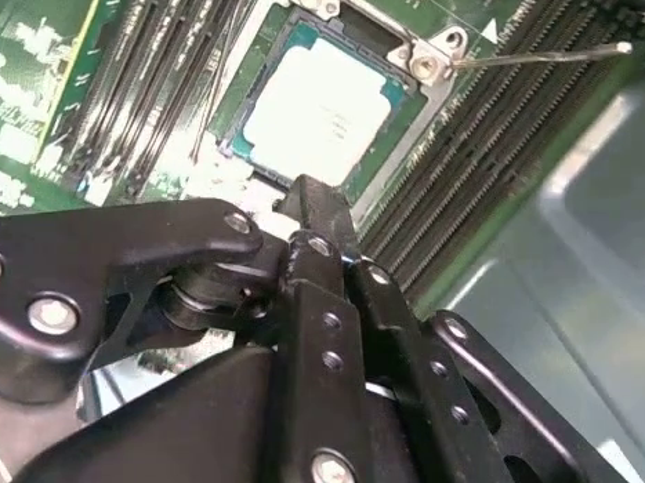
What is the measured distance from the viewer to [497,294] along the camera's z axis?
22.0 centimetres

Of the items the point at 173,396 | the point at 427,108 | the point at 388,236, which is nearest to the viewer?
the point at 173,396

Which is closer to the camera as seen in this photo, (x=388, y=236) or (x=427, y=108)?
(x=427, y=108)

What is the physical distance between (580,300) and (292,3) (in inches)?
5.43

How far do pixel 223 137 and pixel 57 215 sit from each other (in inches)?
5.04

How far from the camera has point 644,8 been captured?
0.601 feet

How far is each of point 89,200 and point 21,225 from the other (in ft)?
0.498

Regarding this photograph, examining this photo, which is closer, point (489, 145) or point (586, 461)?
point (586, 461)

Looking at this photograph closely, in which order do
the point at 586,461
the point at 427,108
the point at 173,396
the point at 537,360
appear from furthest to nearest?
the point at 427,108, the point at 537,360, the point at 586,461, the point at 173,396

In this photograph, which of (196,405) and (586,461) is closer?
(196,405)

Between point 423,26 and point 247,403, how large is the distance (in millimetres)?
162

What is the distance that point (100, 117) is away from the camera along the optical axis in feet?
0.650

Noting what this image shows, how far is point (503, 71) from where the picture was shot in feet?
0.664

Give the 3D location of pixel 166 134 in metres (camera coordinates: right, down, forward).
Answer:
(-0.060, -0.041, 0.205)

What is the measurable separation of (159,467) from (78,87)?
0.518 ft

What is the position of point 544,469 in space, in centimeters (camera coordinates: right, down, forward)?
(4.0, 4.1, 10.2)

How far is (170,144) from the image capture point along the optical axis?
208 millimetres

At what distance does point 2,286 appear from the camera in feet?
0.214

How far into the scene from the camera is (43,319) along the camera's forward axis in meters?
0.065

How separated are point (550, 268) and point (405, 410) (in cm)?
13.3

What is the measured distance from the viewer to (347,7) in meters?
0.189

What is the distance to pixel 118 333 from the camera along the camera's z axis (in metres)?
0.095

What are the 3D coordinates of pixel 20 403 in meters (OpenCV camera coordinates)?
(-0.037, 0.020, 0.063)
